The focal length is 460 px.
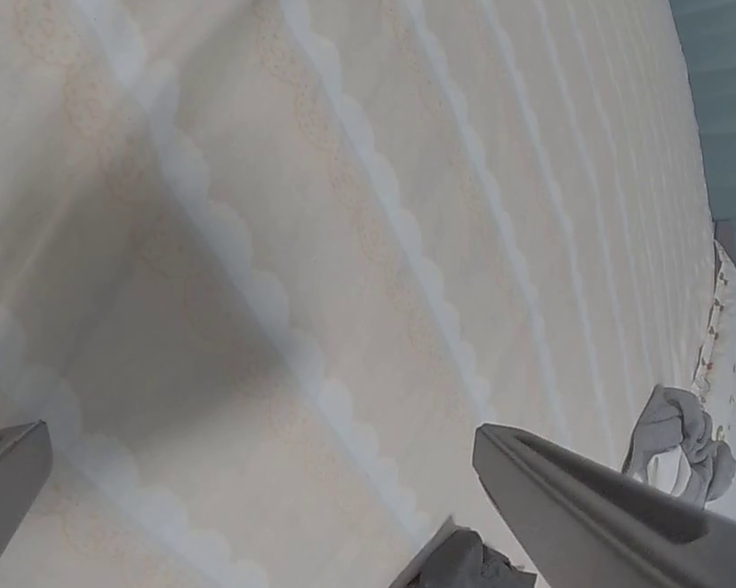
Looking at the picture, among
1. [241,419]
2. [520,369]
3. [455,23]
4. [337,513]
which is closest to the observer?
[241,419]

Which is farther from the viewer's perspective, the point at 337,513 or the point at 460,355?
the point at 460,355

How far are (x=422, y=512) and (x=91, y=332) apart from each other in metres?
0.208

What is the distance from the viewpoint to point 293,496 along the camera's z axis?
18.5 cm

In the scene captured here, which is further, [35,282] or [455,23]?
[455,23]

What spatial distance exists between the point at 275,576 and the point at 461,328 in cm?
15.2

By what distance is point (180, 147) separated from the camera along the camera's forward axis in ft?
0.431

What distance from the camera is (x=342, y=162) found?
0.182 m

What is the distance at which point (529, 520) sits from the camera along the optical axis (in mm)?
85

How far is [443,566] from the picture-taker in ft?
0.835

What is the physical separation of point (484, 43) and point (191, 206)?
0.212m

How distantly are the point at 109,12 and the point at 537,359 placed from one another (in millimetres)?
328

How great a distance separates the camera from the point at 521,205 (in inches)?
11.59

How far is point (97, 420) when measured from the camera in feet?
0.405

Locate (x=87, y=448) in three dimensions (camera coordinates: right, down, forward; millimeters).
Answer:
(-82, 51, 122)

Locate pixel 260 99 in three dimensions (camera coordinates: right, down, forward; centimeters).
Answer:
(-3.6, -6.9, 15.1)

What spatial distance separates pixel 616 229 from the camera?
0.459 metres

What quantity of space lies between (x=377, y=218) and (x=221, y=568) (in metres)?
0.156

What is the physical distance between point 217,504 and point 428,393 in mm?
121

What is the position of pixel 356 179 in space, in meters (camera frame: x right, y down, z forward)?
(-0.004, -0.047, 0.188)

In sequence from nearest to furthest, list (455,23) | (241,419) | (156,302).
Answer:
1. (156,302)
2. (241,419)
3. (455,23)

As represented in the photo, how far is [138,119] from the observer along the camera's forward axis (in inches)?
4.71

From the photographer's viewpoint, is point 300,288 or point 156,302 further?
point 300,288
